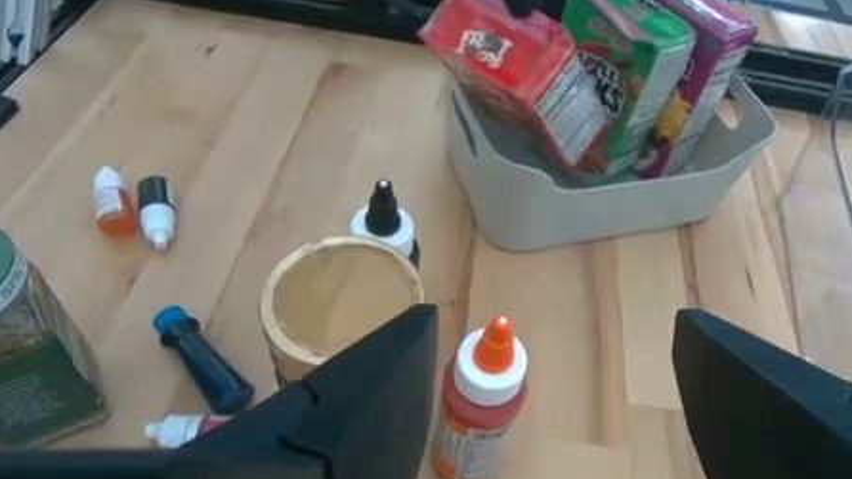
**right or left: gripper position relative to the small red cereal box near (501, 58) in the photo?
(A) left (B) right**
(B) right

**With the green box near (631, 50) as the reference, is the grey plastic bin near (669, 199) down or up on screen?
(A) down (B) up**
(A) down

**Is the green box near (631, 50) right or left of the gripper's fingertips from this viewpoint?
(A) left (B) right**
(B) right

**Is the grey plastic bin near (669, 199) currently positioned right of the claw?
(A) No (B) Yes**
(B) Yes

